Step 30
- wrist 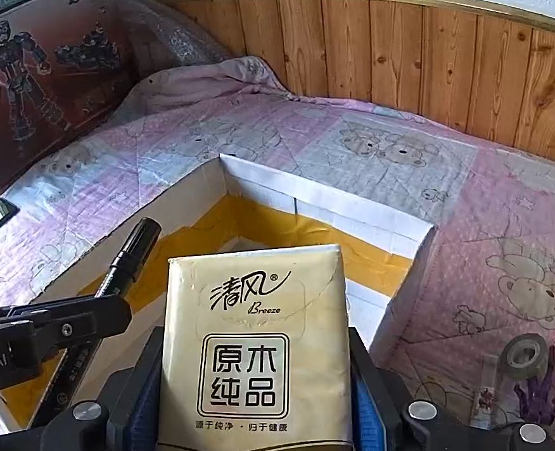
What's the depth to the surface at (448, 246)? ~42.2 cm.
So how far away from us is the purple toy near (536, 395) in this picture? ~25.2 cm.
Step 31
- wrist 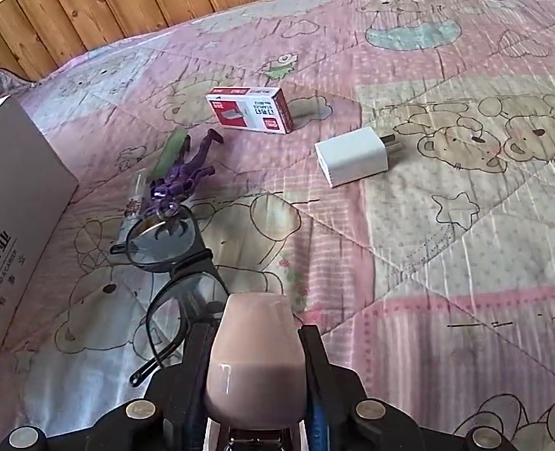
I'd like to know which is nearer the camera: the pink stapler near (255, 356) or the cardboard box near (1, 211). The pink stapler.
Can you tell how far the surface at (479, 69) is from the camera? ~30.6 cm.
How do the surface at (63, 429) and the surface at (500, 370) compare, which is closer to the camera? The surface at (500, 370).
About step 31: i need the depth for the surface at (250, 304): ~11.3 cm.
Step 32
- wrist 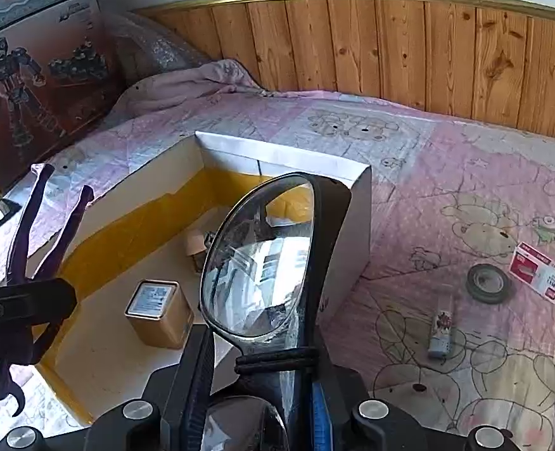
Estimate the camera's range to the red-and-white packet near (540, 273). ~33.1 cm.
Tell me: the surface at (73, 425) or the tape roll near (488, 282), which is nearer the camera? The surface at (73, 425).
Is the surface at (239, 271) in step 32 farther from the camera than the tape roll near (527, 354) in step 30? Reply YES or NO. NO.
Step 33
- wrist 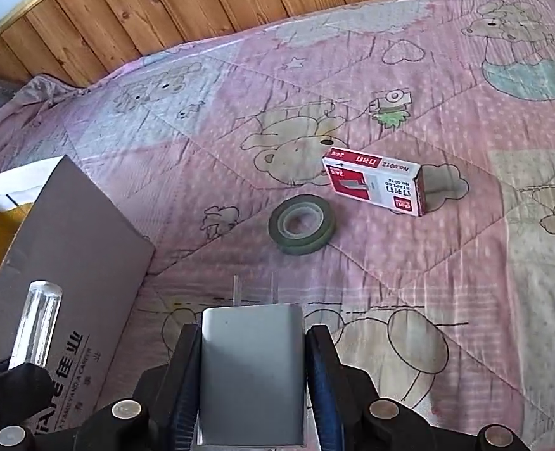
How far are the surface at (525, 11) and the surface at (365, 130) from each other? ~30.0 cm.
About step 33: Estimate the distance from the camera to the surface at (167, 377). ~9.0 cm.
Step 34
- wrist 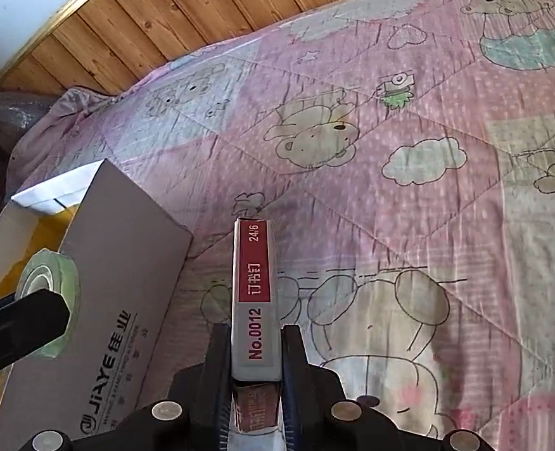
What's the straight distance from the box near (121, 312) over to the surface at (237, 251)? ~19.6 cm.
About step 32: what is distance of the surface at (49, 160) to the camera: ~73.7 cm.
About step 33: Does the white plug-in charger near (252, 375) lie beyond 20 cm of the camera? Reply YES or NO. NO.
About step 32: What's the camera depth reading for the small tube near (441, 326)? ~32.7 cm.
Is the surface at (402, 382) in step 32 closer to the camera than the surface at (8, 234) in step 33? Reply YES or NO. YES.
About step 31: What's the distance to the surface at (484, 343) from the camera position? ~16.6 cm.
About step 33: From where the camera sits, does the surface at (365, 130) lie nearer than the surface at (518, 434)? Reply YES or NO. NO.
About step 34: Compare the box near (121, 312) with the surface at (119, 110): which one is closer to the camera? The box near (121, 312).
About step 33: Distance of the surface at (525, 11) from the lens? ~35.7 cm.
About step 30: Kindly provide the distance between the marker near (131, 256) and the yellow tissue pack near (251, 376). ~11.8 cm.
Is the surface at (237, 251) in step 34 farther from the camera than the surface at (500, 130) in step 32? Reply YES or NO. NO.
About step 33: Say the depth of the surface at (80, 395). ~23.5 cm.
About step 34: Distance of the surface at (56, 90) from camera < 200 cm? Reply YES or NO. YES.
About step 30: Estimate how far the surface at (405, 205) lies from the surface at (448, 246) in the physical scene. ~8.4 cm.
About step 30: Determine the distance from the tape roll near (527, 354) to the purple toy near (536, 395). ~5.0 cm.
